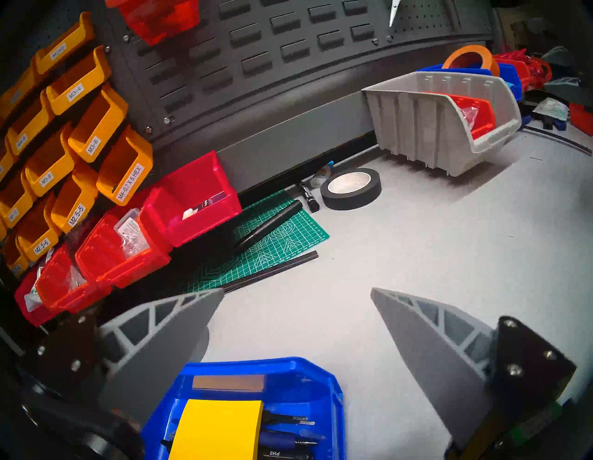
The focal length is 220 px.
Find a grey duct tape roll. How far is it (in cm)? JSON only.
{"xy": [353, 189], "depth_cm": 39.7}
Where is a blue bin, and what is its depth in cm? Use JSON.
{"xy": [297, 387], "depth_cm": 15.5}
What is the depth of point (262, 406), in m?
0.169
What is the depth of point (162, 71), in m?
0.307
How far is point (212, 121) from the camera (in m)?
0.373
